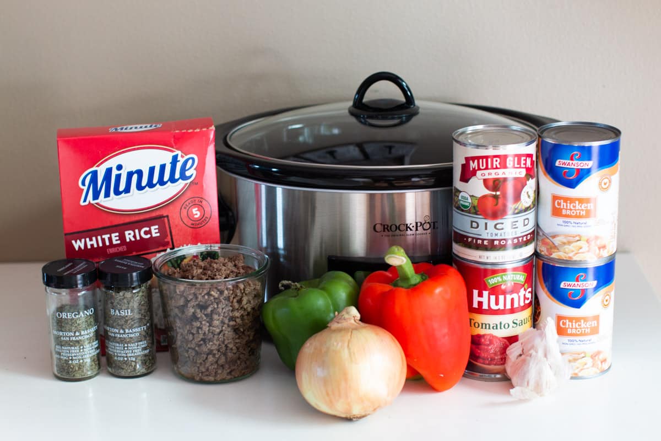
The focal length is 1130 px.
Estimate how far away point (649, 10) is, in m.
1.232
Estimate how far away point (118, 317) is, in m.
1.007
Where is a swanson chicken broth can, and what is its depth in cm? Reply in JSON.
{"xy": [578, 191], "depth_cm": 96.1}
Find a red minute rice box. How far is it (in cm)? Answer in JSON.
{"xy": [139, 189], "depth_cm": 104.9}
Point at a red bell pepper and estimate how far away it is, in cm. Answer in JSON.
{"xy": [422, 316], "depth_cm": 97.9}
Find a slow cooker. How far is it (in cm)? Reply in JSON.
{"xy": [346, 181], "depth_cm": 102.7}
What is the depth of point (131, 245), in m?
1.063
